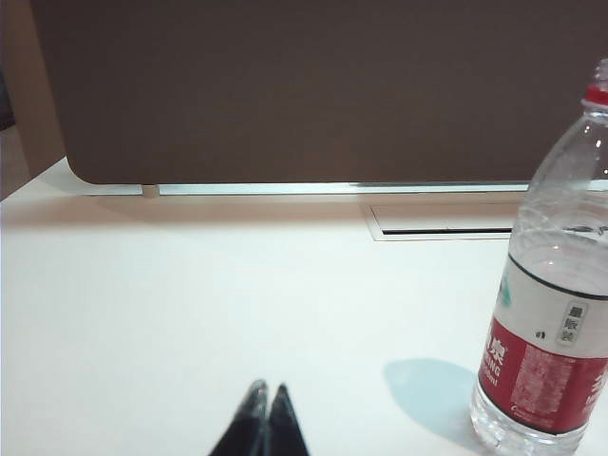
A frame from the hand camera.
**Question:** closest to cam between the surface at x=304, y=414 and the surface at x=265, y=118?
A: the surface at x=304, y=414 B: the surface at x=265, y=118
**Answer:** A

**Question:** Straight-line distance, the surface at x=332, y=354 to the surface at x=164, y=257?
A: 24 cm B: 35 cm
**Answer:** A

**Question:** How much is the distance from the surface at x=304, y=414 to the surface at x=553, y=321?
A: 17 cm B: 4 cm C: 8 cm
**Answer:** A

